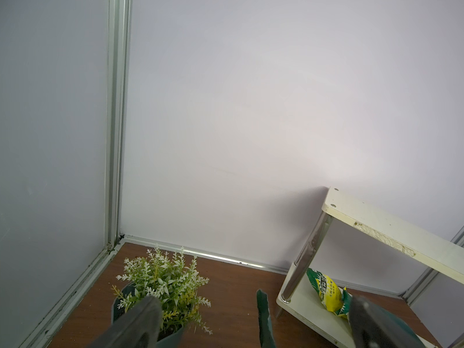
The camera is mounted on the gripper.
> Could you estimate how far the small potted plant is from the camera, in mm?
337
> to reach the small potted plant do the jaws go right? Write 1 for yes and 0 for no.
0
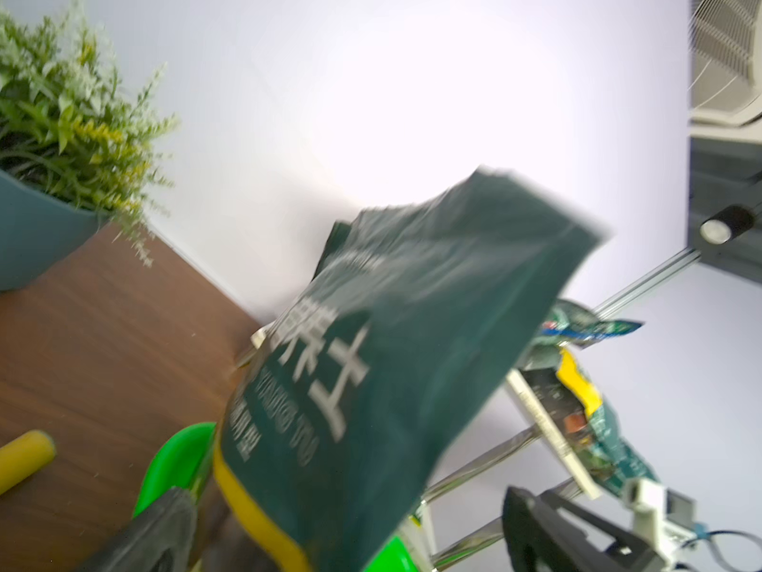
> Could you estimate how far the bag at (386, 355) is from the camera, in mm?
101
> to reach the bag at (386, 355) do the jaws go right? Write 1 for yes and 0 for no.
1
